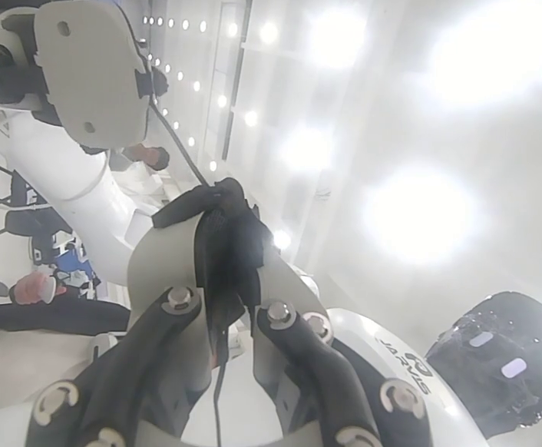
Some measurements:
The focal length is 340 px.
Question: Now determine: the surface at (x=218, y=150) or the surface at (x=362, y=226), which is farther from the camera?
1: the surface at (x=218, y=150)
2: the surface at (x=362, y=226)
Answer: 1

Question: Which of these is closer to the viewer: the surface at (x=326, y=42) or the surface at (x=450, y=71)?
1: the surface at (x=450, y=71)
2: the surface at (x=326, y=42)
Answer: 1

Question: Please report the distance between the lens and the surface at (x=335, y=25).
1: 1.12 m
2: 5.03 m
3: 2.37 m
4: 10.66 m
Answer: 2

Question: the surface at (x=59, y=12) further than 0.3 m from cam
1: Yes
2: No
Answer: 2

